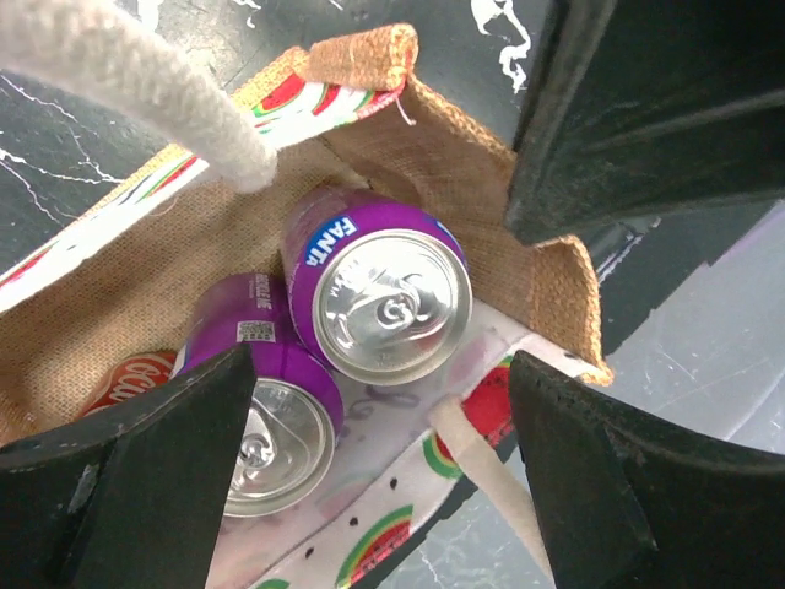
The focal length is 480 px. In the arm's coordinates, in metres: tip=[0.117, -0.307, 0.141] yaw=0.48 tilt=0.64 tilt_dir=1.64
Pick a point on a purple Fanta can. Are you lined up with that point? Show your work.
Purple Fanta can: pixel (390, 301)
Where the gripper would land if lowered straight down: (371, 348)
Error right in the image ≈ 0.007 m
Error up in the image ≈ 0.016 m
Image right, in the arm's axes = (cos(yaw), sin(yaw)) = (cos(0.48), sin(0.48)) = (0.887, 0.462)
Image up, in the arm's axes = (-sin(yaw), cos(yaw)) = (-0.462, 0.887)
Move = error right · image right + error up · image up = 0.007 · (0.887, 0.462) + 0.016 · (-0.462, 0.887) = (-0.001, 0.017) m
New position = tip + move = (0.117, -0.307) + (-0.001, 0.017) = (0.116, -0.290) m
Distance to move = √((-0.001)² + 0.017²) = 0.017 m
Lined up (within 0.02 m)? 0.017 < 0.02, so yes
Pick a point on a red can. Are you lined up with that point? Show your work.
Red can: pixel (129, 374)
Where the gripper would land if lowered straight down: (371, 348)
Error right in the image ≈ -0.094 m
Error up in the image ≈ -0.038 m
Image right, in the arm's axes = (cos(yaw), sin(yaw)) = (cos(0.48), sin(0.48)) = (0.887, 0.462)
Image up, in the arm's axes = (-sin(yaw), cos(yaw)) = (-0.462, 0.887)
Move = error right · image right + error up · image up = -0.094 · (0.887, 0.462) + (-0.038) · (-0.462, 0.887) = (-0.066, -0.077) m
New position = tip + move = (0.117, -0.307) + (-0.066, -0.077) = (0.051, -0.384) m
Distance to move = √((-0.066)² + (-0.077)²) = 0.101 m
Lined up (within 0.02 m)? 0.101 ≥ 0.02, so no
